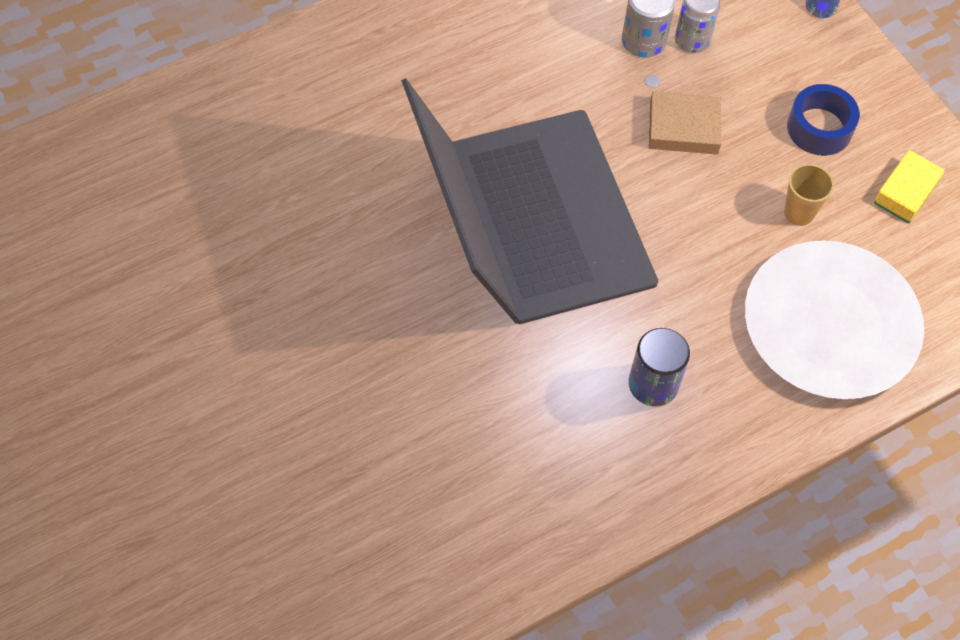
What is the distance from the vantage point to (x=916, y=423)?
3.114 m

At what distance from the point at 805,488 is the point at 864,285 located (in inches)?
32.46

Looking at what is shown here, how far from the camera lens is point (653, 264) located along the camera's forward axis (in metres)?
2.325

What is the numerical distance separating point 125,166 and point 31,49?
4.112 feet

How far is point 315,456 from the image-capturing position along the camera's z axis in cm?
216.0

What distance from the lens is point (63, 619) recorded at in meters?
2.039

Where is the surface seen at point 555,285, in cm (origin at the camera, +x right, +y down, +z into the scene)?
(11.2, -5.1, 228.8)

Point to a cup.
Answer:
(807, 193)

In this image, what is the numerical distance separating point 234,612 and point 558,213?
768mm

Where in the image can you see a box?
(685, 123)

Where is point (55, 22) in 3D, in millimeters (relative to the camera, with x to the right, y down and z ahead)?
(-967, -678, 3516)

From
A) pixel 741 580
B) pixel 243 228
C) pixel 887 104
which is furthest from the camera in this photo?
pixel 741 580

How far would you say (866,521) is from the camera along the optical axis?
3011 mm

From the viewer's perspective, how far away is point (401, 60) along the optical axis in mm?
2489

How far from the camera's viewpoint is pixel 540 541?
2112 mm

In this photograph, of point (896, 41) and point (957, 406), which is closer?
point (957, 406)

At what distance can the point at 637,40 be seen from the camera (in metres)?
2.470

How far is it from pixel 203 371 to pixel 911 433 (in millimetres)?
1553

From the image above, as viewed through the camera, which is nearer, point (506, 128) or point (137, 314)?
point (137, 314)
